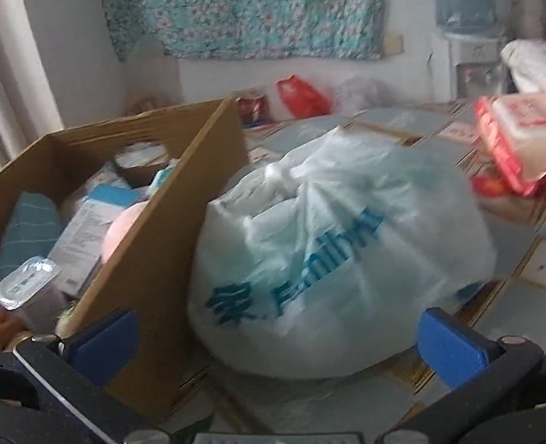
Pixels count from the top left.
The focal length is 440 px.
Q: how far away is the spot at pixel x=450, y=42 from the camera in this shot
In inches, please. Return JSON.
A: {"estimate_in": 57.5}
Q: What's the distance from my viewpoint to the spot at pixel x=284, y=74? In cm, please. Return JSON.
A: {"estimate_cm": 187.5}
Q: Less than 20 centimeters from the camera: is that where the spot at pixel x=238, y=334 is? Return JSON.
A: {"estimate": false}
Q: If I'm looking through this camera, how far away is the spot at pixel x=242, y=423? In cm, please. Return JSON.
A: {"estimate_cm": 28.4}
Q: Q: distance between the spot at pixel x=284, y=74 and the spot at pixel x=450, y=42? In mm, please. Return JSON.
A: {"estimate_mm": 742}
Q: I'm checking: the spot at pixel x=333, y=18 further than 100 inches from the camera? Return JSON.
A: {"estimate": false}
